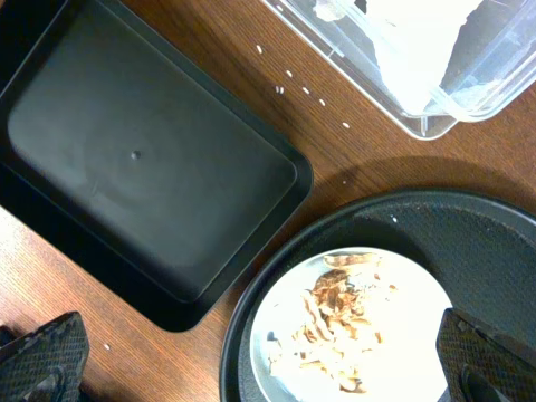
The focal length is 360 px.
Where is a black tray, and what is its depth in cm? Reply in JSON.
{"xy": [84, 124], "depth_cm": 32.2}
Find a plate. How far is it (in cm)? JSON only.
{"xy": [414, 305], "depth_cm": 33.2}
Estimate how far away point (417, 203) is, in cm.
32.0
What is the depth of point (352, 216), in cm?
32.0
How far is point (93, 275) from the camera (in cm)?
30.8
